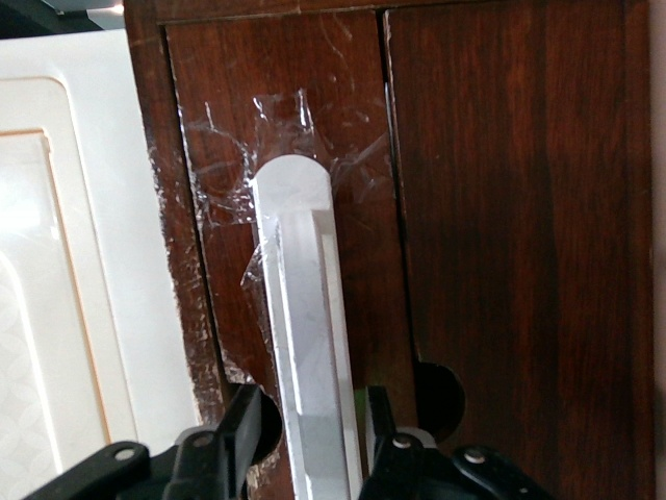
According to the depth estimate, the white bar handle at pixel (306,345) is 13.4 cm from the camera.
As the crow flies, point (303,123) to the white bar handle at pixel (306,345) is 8.4 cm.
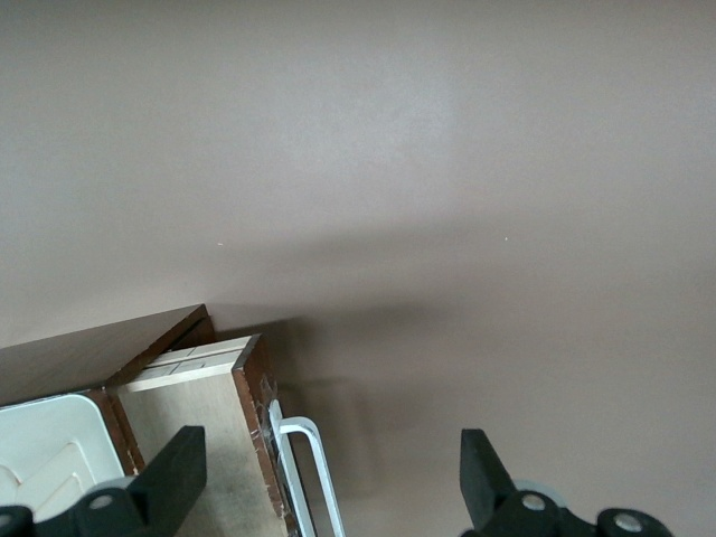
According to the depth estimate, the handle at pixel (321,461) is 39.0 cm from the camera.
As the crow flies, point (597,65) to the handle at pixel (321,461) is 49.0 cm.
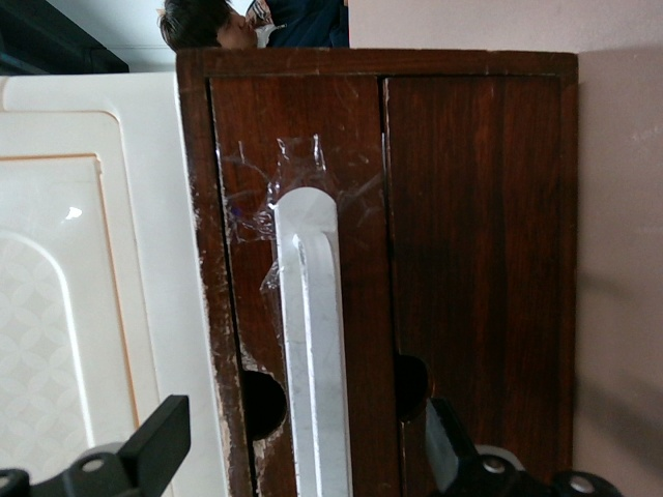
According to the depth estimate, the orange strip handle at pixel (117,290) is 19.5 cm from the camera.
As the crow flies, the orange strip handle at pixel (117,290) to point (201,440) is 9.0 cm.
